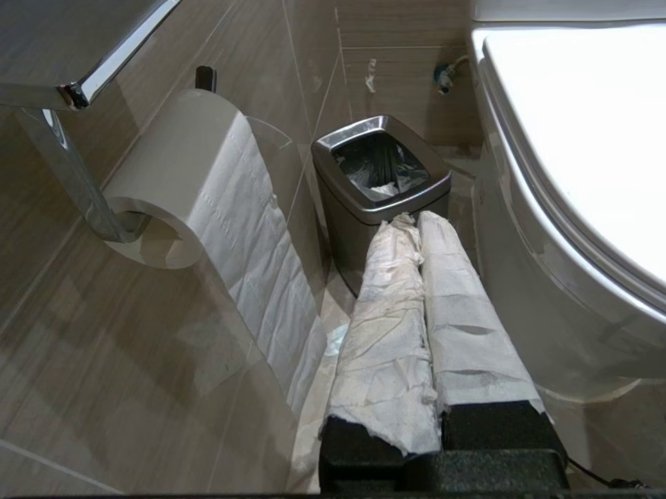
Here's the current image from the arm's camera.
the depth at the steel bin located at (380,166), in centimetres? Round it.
~84 centimetres

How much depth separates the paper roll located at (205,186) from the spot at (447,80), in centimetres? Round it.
~76 centimetres

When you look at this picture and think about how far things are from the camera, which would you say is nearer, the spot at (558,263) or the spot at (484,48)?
The spot at (558,263)

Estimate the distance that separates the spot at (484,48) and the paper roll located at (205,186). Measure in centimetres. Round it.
~54 centimetres

